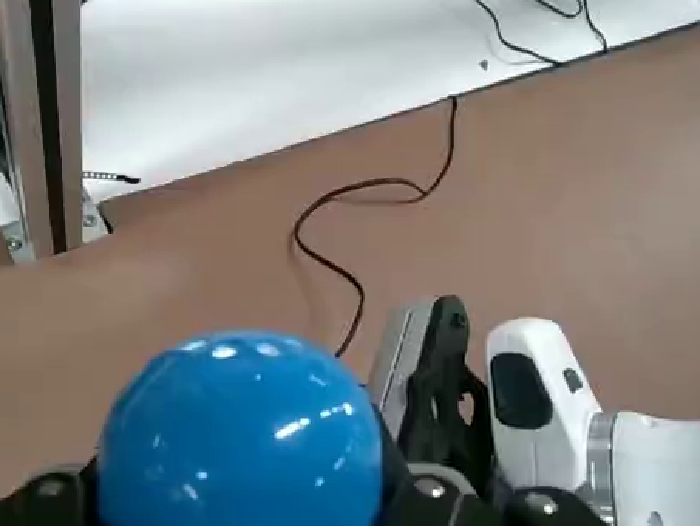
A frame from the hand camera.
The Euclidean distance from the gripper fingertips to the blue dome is 5.8 cm.
